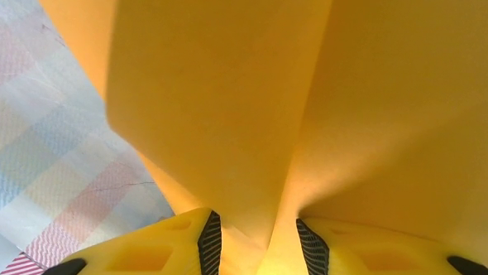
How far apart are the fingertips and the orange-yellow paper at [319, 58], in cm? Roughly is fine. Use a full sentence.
Measured from the fingertips, the orange-yellow paper at [319, 58] is 6 centimetres away.
